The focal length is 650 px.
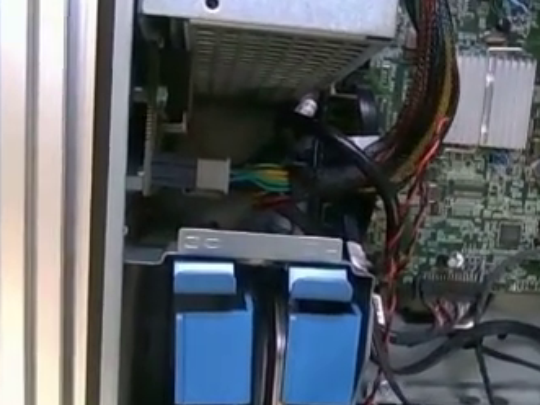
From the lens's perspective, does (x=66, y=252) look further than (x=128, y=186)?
Yes

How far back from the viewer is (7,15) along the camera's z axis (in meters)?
0.315

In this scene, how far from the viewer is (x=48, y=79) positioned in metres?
0.318

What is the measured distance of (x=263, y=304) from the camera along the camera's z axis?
0.599 ft

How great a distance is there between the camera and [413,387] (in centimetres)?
33.4

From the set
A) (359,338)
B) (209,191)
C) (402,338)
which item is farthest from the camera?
(402,338)

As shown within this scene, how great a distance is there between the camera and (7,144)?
0.316m

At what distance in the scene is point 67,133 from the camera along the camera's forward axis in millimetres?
319

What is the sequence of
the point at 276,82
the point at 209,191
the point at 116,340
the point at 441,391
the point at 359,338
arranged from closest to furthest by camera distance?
the point at 116,340, the point at 359,338, the point at 209,191, the point at 276,82, the point at 441,391

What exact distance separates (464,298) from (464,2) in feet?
0.462

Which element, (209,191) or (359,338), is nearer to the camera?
(359,338)

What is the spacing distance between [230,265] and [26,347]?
0.639 ft

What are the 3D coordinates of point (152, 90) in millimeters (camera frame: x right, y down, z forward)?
(-33, -31, 184)

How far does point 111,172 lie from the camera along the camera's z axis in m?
0.157

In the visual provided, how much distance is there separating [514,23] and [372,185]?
0.448ft

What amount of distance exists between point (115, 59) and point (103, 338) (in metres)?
0.067

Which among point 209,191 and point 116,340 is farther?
point 209,191

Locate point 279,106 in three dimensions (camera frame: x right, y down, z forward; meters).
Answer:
(0.004, -0.042, 0.301)

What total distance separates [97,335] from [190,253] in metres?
0.032

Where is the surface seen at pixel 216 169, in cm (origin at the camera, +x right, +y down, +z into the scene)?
(-1.8, -1.1, 22.2)

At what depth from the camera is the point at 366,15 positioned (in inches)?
6.53

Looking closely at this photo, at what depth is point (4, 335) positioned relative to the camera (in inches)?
12.48

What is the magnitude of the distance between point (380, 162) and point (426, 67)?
0.039 metres
